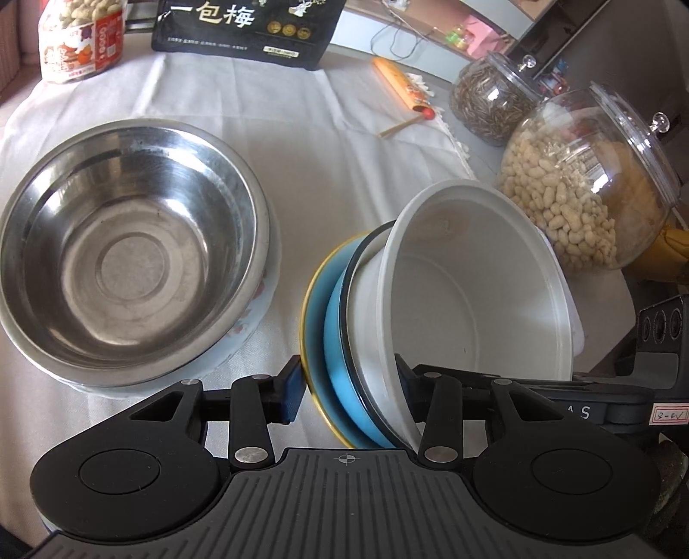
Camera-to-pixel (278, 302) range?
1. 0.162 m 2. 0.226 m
2
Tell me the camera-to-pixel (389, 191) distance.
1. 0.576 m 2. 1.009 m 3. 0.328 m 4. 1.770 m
3
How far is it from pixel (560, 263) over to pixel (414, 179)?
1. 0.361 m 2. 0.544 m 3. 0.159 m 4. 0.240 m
4
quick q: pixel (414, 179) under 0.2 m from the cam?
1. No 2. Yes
1
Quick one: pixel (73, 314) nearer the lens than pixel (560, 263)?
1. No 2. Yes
2
